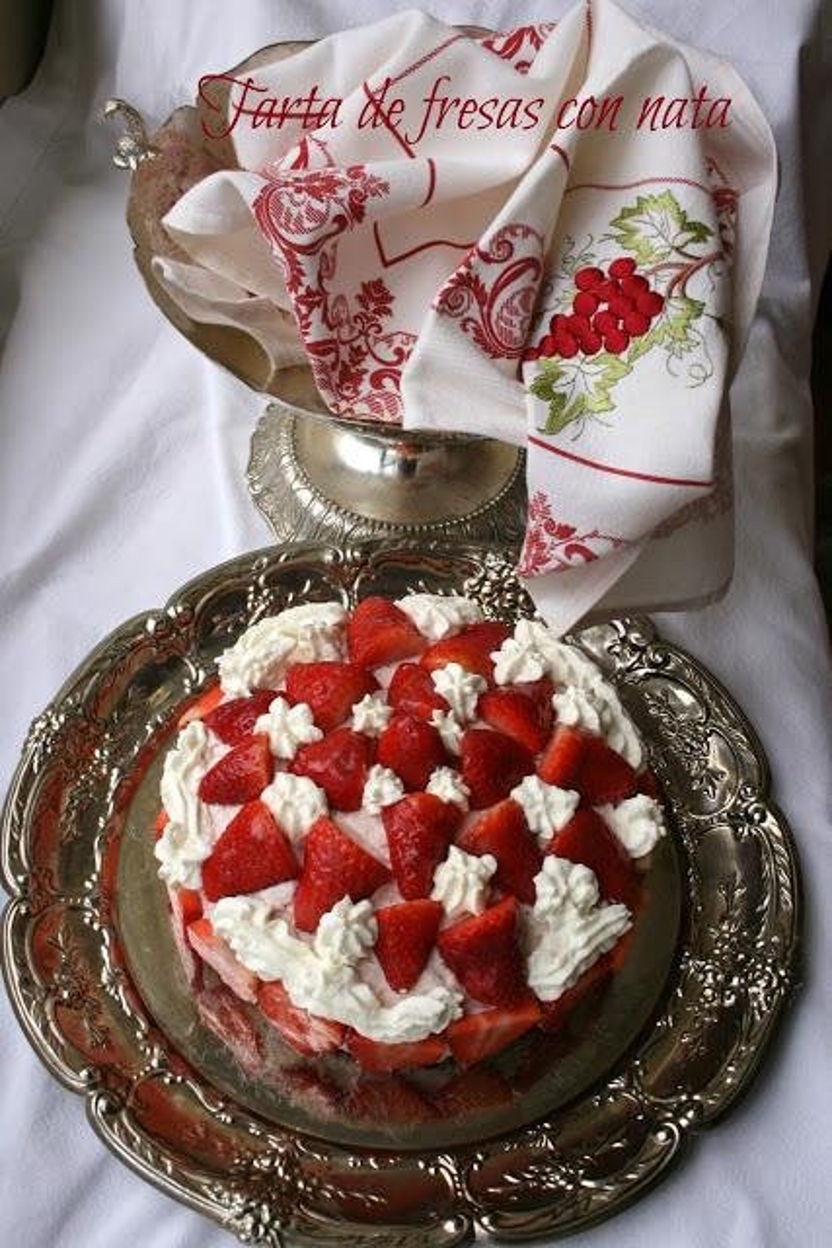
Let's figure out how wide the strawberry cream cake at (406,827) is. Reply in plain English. Looks like 20 centimeters.
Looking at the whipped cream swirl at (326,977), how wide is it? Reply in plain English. Probably around 4 centimeters.
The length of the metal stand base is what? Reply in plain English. About 13 centimeters.
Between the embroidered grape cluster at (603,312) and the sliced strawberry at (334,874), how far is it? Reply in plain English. Best guess: 24 centimeters.
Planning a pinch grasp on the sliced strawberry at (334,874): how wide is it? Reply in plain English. The sliced strawberry at (334,874): about 3 centimeters.
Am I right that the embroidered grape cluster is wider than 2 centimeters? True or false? True
